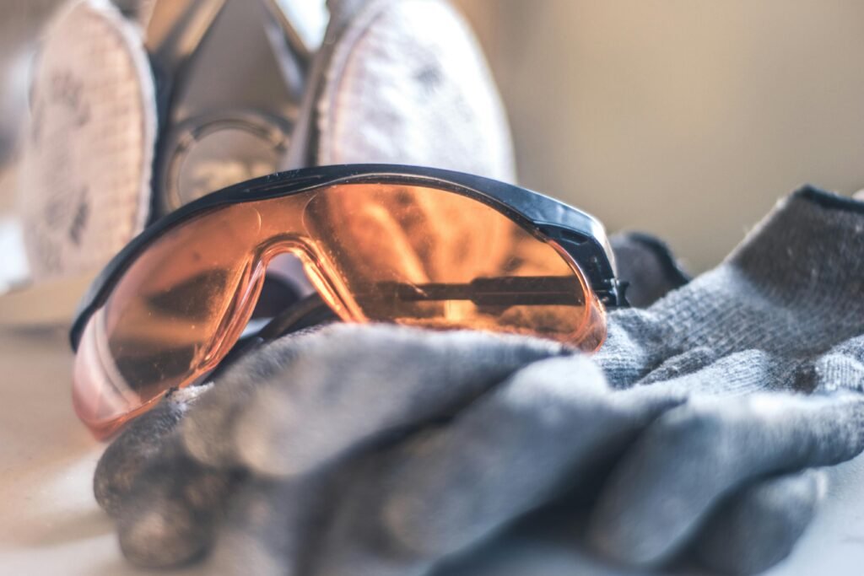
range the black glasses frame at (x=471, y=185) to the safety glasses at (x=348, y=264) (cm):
4.0
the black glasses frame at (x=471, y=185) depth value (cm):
29.4
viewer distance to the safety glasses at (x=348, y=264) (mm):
305
